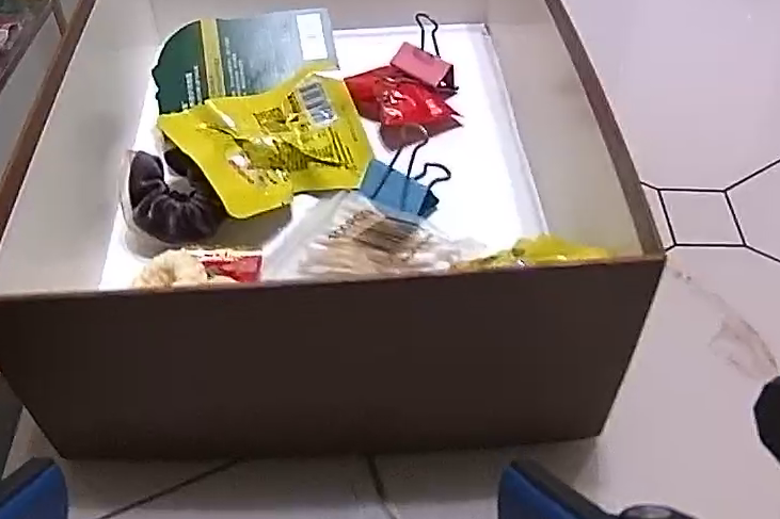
(1) If someone subtracted the length of the brown-rimmed box at 491,357 from the length of the green packet at 212,60 and got a negative number, did they make an error?
Solution: no
(2) For a product photo, which of the brown-rimmed box at 491,357 or the green packet at 212,60 would need the bigger light tent?
Solution: the brown-rimmed box
(3) Which side, right or left, should the arm veer to deliberately nudge the green packet at 212,60?
Solution: left
